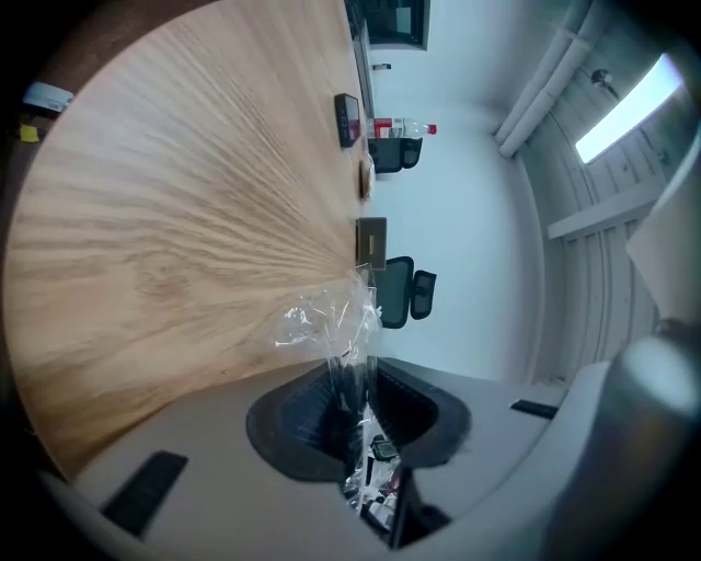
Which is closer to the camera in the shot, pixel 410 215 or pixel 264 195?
pixel 264 195

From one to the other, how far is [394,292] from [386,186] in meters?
1.162

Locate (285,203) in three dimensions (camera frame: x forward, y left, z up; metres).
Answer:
(0.090, 0.041, 0.044)

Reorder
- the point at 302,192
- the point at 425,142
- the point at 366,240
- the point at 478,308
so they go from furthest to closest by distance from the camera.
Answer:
the point at 425,142 → the point at 478,308 → the point at 366,240 → the point at 302,192

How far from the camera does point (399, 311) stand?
3.642ft

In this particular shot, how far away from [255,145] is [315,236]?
89 millimetres

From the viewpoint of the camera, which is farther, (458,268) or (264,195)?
(458,268)

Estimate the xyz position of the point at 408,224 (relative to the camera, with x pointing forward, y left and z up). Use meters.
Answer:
(1.528, -0.528, 0.511)

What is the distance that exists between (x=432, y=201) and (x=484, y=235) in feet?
2.096

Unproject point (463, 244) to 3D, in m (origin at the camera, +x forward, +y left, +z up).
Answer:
(1.424, -1.070, 0.308)

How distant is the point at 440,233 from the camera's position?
4.822 ft

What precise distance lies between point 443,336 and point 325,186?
1665 mm

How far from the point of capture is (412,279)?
1045 millimetres

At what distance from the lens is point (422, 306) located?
43.00 inches

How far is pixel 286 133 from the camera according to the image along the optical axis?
0.253 feet

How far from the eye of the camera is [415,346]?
1.447 m

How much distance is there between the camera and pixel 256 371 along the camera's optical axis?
3.23 inches

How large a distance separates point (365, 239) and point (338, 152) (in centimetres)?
19.0

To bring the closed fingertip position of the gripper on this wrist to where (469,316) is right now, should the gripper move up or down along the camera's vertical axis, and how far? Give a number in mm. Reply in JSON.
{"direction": "down", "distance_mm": 325}

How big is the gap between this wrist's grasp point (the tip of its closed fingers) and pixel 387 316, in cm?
105.3

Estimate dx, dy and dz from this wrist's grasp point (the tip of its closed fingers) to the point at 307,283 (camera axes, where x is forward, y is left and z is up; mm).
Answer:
(26, 47, 48)

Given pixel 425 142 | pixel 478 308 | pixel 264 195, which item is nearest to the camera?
pixel 264 195

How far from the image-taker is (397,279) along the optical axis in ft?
3.384

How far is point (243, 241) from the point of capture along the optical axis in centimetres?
6.2

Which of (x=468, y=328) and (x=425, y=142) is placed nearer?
(x=468, y=328)

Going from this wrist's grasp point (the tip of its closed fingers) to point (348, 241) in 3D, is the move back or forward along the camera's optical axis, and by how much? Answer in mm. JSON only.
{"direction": "forward", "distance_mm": 177}

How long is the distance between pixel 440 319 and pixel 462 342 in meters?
0.334
